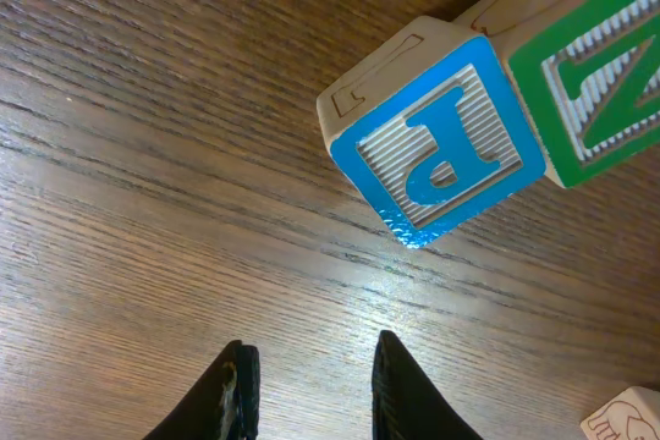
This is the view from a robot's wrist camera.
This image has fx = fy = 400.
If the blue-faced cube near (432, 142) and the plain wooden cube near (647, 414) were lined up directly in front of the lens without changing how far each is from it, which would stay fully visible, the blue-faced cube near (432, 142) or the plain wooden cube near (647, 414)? the blue-faced cube
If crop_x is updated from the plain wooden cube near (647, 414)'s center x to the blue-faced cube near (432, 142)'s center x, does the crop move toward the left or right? left
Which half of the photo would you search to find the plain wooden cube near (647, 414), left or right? right
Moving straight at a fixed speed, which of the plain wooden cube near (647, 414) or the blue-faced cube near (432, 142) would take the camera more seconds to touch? the plain wooden cube
